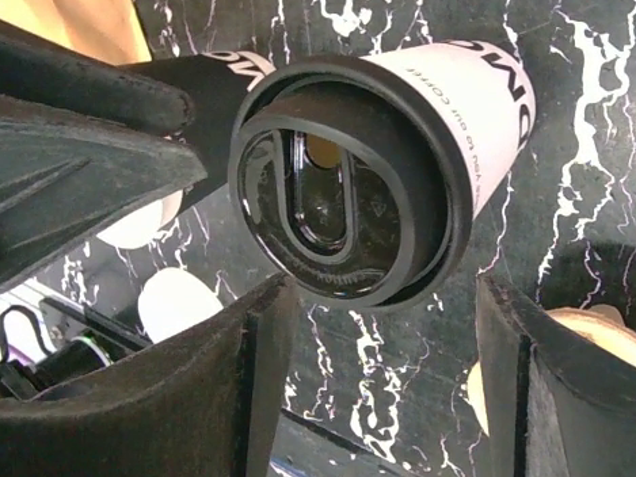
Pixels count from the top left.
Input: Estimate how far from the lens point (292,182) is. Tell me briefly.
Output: Relative to the camera, point (292,182) sits at a depth of 19.1 cm.
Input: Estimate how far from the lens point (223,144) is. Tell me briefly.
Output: Relative to the camera, point (223,144) sits at a depth of 30.3 cm.
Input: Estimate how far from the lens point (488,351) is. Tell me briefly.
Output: Relative to the camera, point (488,351) sits at a depth of 11.6 cm.
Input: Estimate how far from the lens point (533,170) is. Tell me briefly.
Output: Relative to the camera, point (533,170) sits at a depth of 27.0 cm.
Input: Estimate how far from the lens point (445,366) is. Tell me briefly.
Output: Relative to the camera, point (445,366) sits at a depth of 36.5 cm.
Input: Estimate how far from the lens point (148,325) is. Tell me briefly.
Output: Relative to the camera, point (148,325) sits at a depth of 53.9 cm.
